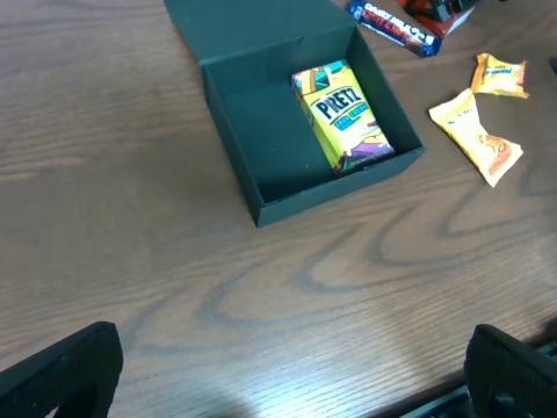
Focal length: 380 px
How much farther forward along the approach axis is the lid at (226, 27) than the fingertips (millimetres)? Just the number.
432
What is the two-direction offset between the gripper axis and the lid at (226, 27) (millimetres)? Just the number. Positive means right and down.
-77, -70
